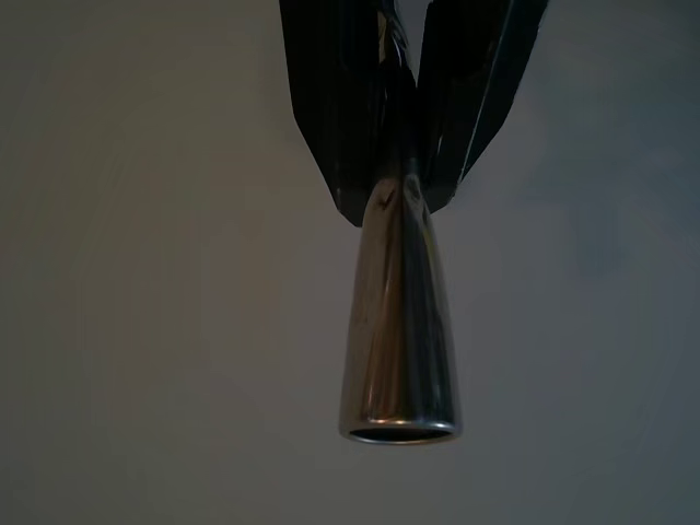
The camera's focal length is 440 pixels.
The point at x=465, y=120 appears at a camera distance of 3 inches.
